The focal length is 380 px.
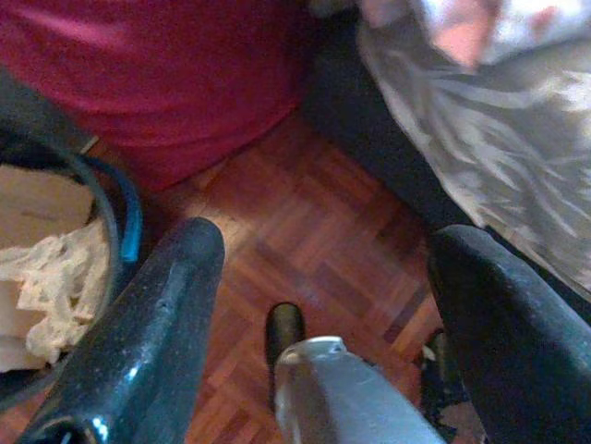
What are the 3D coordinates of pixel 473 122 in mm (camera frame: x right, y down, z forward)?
(188, -104, 394)

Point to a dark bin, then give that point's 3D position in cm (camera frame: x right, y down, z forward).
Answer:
[55, 231], at (-33.0, 1.5, 50.8)

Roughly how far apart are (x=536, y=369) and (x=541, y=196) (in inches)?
17.06

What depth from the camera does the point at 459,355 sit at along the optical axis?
83mm

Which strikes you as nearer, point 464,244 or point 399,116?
point 464,244

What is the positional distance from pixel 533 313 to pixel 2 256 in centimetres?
62.6

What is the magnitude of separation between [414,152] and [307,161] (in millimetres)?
235

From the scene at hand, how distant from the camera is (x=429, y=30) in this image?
29.3 centimetres

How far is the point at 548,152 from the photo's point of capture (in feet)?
1.20

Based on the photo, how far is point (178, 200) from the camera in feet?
2.21

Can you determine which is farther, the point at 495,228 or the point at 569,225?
the point at 495,228

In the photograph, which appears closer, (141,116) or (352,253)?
(141,116)

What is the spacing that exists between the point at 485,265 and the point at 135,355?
0.07 m

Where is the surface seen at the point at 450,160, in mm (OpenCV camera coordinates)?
(191, -75, 464)

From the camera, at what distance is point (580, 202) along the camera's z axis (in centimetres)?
38.7

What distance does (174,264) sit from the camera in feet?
0.24

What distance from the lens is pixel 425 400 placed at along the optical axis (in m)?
0.66

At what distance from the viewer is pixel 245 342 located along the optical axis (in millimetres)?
652

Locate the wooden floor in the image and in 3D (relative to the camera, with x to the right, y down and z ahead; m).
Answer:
(305, 240), at (0.015, 0.037, 0.682)
